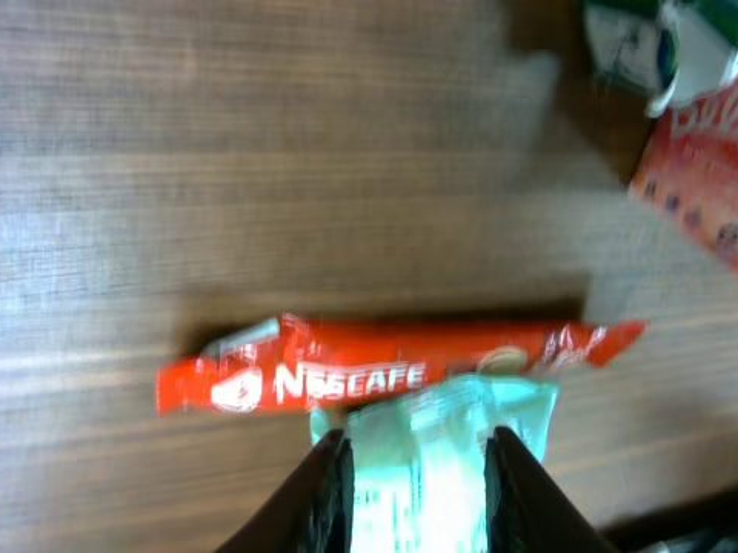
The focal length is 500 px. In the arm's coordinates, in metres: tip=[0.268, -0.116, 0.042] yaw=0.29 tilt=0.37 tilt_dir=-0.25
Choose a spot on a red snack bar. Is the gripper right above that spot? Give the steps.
Red snack bar: at (300, 363)
Going straight down, the gripper lands at: (354, 278)
Error right in the image ≈ -0.018 m
Error up in the image ≈ -0.019 m
Image right, in the arm's axes = (cos(yaw), sin(yaw)) = (cos(0.29), sin(0.29)) = (0.958, 0.286)
Image up, in the arm's axes = (-sin(yaw), cos(yaw)) = (-0.286, 0.958)
Move = error right · image right + error up · image up = -0.018 · (0.958, 0.286) + (-0.019) · (-0.286, 0.958) = (-0.012, -0.023) m
Goal = tip + move = (0.268, -0.116) + (-0.012, -0.023) = (0.256, -0.139) m
Length of the move = √((-0.012)² + (-0.023)²) = 0.026 m
Lined up (within 0.02 m)? 0.026 ≥ 0.02, so no
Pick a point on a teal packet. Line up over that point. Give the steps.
Teal packet: at (449, 420)
Going straight down, the gripper lands at: (354, 278)
Error right in the image ≈ 0.023 m
Error up in the image ≈ -0.046 m
Image right, in the arm's axes = (cos(yaw), sin(yaw)) = (cos(0.29), sin(0.29)) = (0.958, 0.286)
Image up, in the arm's axes = (-sin(yaw), cos(yaw)) = (-0.286, 0.958)
Move = error right · image right + error up · image up = 0.023 · (0.958, 0.286) + (-0.046) · (-0.286, 0.958) = (0.035, -0.037) m
Goal = tip + move = (0.268, -0.116) + (0.035, -0.037) = (0.303, -0.153) m
Length of the move = √(0.035² + (-0.037)²) = 0.051 m
Lined up before moving (within 0.02 m)? 0.051 ≥ 0.02, so no
